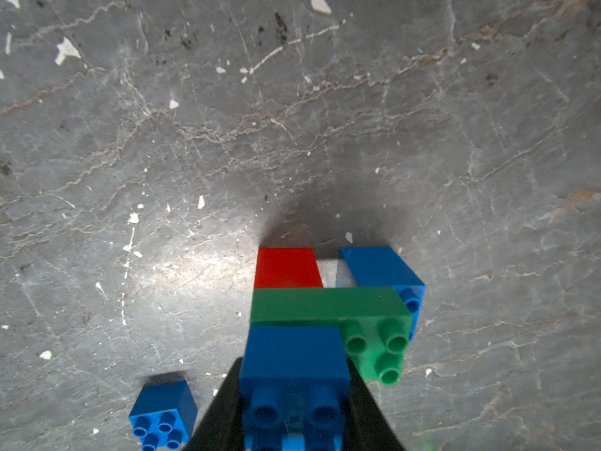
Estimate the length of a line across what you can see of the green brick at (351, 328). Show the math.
Real size: about 6.0 cm
Edge pixels: (251, 308), (408, 340)
Apparent size = sqrt((408 - 251)^2 + (340 - 308)^2) = 160 px
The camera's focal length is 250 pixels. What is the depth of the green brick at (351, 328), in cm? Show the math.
Distance = focal length * real size / apparent size = 250 * 6.0 / 160 = 9.4 cm
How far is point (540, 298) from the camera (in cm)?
17.5
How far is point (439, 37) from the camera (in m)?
0.117
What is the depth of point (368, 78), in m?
0.121
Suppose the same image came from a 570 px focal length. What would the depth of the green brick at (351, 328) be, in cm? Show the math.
Distance = focal length * real size / apparent size = 570 * 6.0 / 160 = 21.4 cm
